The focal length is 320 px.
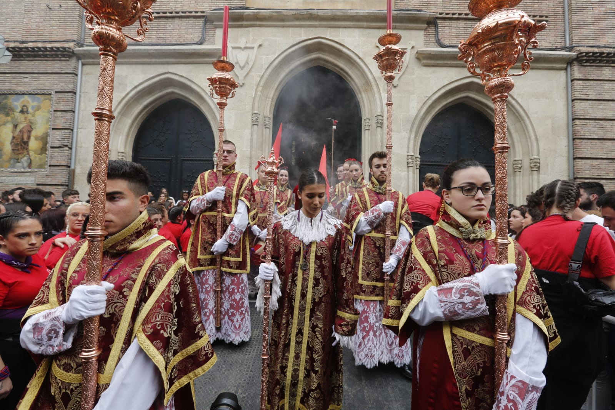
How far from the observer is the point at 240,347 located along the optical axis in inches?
166

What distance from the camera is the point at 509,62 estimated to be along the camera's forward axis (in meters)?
1.71

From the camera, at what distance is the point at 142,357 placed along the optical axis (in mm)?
1446

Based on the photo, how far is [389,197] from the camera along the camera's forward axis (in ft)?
12.3

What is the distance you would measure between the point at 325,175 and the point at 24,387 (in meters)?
2.91

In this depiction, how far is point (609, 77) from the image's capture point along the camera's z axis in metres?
8.99

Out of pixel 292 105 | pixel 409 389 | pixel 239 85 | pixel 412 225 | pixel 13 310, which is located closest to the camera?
pixel 13 310

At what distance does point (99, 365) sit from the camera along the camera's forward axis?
1.46 m

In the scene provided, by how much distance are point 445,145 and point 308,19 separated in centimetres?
548

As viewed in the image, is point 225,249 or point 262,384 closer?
point 262,384

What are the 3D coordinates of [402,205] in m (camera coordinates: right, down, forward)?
(1.17, 0.00, 3.94)

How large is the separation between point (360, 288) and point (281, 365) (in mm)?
1579

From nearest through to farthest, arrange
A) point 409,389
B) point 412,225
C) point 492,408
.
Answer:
1. point 492,408
2. point 409,389
3. point 412,225

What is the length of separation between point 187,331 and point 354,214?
9.02ft

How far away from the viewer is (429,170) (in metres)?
9.70

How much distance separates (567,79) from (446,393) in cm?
1078

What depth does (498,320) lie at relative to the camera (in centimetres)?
163

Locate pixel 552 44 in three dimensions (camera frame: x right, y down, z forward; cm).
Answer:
(706, -462, 916)

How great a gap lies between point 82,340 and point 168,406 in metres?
0.52

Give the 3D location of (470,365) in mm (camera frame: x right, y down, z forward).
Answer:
(864, 854, 1689)

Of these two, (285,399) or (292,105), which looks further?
(292,105)

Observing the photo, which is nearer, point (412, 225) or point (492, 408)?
point (492, 408)

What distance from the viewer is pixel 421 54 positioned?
8.87 m
